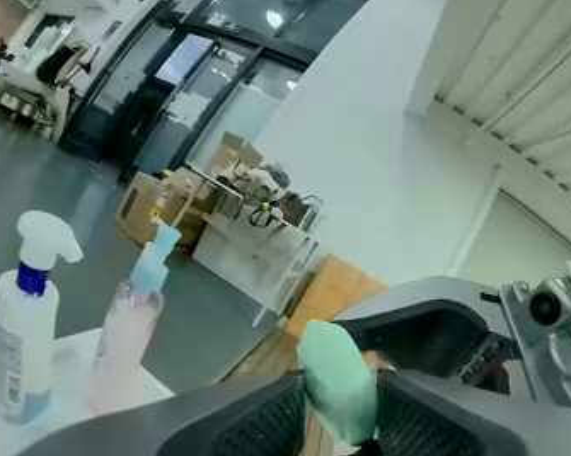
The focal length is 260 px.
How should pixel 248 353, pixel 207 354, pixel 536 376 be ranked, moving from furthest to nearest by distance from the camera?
pixel 248 353
pixel 207 354
pixel 536 376

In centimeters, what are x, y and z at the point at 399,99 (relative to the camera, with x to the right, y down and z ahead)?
(111.8, -134.9, 234.1)

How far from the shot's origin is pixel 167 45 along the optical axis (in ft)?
11.460

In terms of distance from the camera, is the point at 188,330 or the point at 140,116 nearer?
the point at 188,330

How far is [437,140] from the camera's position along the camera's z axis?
2.214 meters

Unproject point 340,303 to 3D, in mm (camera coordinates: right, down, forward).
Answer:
(455, 652, 2113)

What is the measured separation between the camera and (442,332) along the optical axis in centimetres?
14.5

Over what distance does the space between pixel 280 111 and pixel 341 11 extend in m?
2.081

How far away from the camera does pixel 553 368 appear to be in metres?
0.075

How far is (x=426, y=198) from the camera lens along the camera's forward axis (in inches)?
85.95

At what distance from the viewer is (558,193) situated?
5.724ft

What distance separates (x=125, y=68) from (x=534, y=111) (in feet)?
15.660

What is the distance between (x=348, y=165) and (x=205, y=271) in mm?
1624

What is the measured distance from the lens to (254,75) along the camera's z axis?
3.136m

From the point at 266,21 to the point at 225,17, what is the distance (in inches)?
27.51

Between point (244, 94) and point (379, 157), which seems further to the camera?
point (244, 94)

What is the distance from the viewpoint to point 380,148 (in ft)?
7.645
